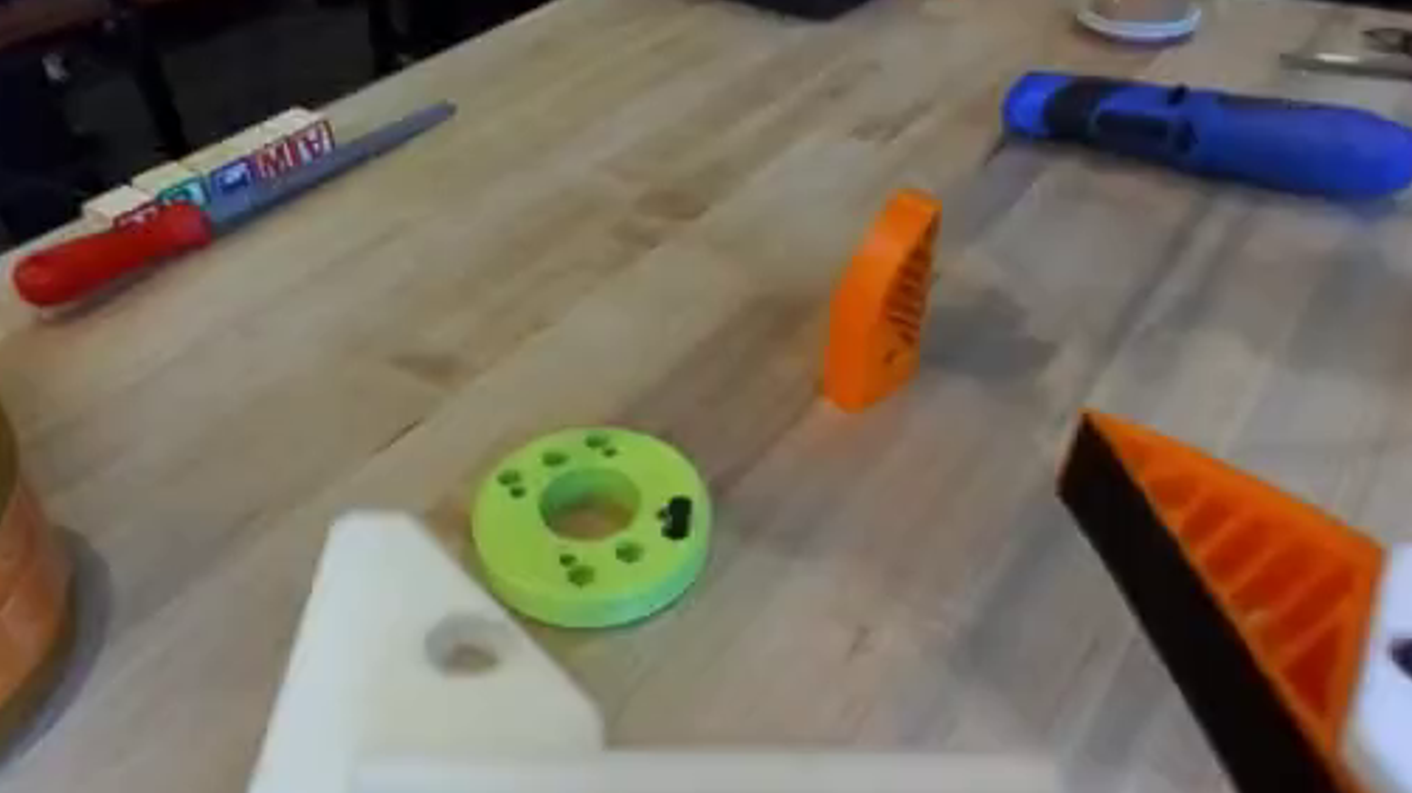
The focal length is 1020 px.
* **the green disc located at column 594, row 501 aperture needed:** 3 inches
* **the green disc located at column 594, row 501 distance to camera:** 16 inches
